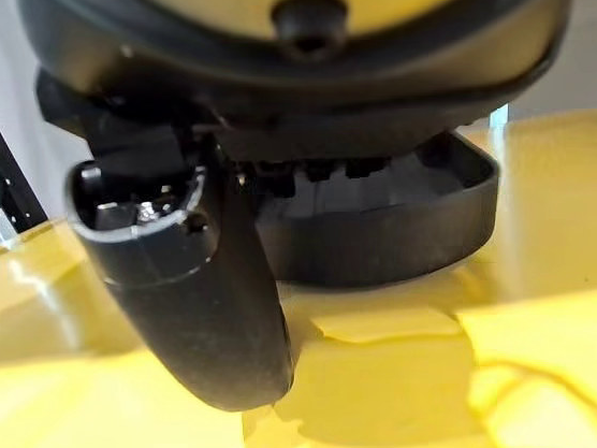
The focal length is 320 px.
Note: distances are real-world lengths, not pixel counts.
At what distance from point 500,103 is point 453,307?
0.10 m

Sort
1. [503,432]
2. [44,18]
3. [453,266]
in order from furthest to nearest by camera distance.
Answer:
[453,266] > [503,432] > [44,18]

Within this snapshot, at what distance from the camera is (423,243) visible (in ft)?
0.45

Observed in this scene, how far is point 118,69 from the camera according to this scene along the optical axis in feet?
0.17

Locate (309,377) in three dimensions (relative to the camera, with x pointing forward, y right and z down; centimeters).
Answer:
(10.9, 0.4, 5.3)

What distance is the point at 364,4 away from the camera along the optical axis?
43mm

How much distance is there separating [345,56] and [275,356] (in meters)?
0.07

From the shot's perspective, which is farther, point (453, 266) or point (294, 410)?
point (453, 266)

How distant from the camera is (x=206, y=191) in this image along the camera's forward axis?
2.30 inches

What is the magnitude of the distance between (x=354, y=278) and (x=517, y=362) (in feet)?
0.21

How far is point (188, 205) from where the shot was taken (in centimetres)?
5.6

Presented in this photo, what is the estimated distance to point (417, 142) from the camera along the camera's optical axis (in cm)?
7.1

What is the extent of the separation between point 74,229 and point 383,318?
0.363 ft

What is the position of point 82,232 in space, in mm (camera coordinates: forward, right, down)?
(52, -36, 1)

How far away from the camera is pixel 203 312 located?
0.06 metres

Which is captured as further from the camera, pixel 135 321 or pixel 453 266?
pixel 453 266

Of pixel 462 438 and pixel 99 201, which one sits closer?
pixel 99 201

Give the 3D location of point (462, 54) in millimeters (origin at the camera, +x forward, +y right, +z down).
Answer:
(49, 24, -24)

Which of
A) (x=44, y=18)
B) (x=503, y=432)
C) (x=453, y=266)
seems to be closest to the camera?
(x=44, y=18)

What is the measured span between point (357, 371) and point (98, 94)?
0.11 meters

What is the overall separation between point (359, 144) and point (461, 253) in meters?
0.10

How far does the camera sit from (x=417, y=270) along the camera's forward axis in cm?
14.2

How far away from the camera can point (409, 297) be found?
137 millimetres
